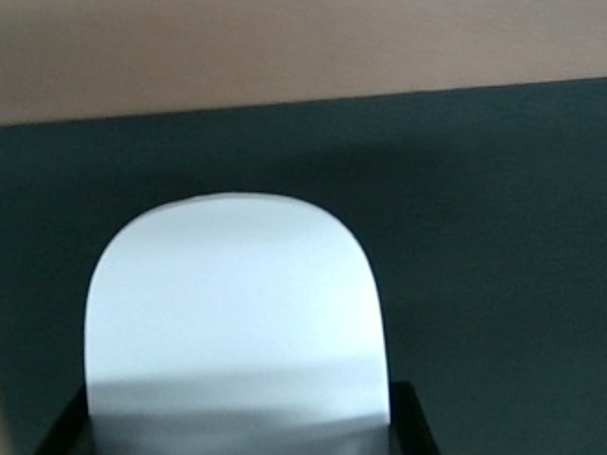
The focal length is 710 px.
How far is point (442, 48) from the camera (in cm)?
17.5
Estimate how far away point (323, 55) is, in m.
0.17
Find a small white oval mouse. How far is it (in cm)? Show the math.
Position in the image: (237, 377)
Opposite edges: (87, 388), (388, 384)
Apparent size = √((388 − 87)² + (388 − 384)²) = 301 px
Actual size ≈ 6.2 cm
Distance from the camera = focal length × actual size ÷ apparent size = 710 × 6.2 ÷ 301 = 14.6 cm
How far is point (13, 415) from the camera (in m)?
0.20
